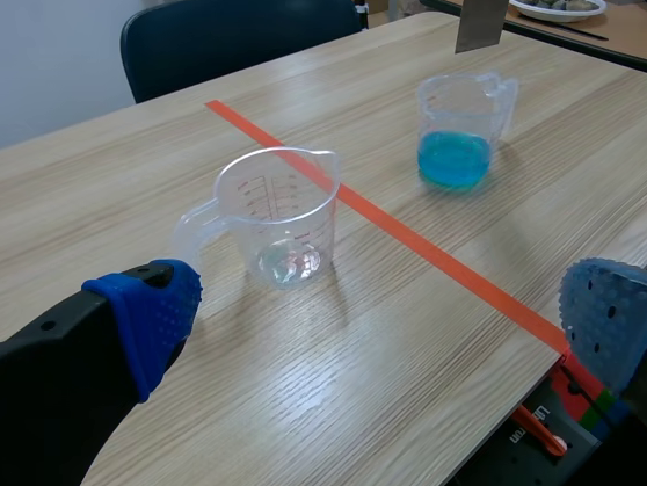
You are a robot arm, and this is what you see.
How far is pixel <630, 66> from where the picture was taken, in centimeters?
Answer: 70.1 centimeters
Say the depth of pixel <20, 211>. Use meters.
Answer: 0.475 meters
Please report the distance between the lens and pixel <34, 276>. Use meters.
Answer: 0.405 meters
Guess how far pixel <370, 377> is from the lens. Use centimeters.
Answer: 31.5 centimeters
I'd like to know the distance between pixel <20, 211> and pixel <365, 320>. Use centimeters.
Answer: 37.4 centimeters
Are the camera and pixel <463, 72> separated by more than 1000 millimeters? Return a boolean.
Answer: false
